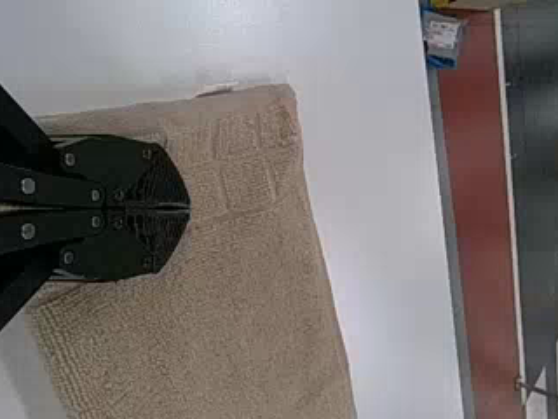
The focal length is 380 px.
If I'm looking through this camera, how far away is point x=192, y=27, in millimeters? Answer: It's about 204 mm away.
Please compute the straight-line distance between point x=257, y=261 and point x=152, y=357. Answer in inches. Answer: Roughly 2.9 in in a straight line.
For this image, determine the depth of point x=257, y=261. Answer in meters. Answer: Maybe 0.228 m.
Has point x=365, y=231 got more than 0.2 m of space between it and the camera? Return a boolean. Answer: True
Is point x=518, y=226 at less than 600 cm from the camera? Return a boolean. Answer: True
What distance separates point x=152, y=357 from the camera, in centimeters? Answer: I'd say 19.4 cm.
